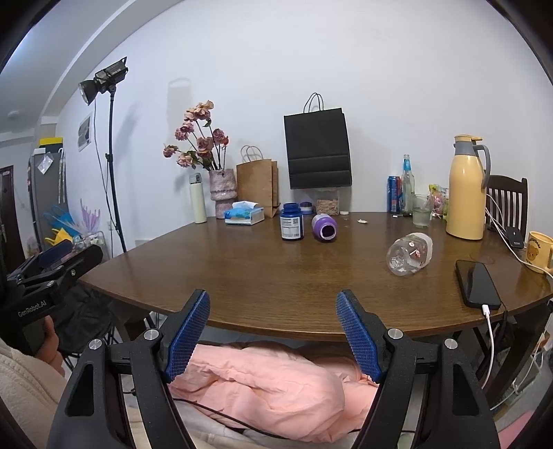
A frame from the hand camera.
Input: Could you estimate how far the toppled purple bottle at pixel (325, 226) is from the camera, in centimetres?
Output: 54.5 cm, roughly.
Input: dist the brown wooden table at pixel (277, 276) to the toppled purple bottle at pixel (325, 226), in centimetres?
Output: approx 22.8 cm
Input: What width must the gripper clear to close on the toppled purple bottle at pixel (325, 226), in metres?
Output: The toppled purple bottle at pixel (325, 226): about 0.066 m.
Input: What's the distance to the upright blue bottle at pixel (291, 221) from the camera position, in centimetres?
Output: It's roughly 57.5 cm from the lens.
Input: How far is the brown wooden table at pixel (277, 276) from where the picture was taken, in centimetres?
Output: Roughly 38.6 cm.
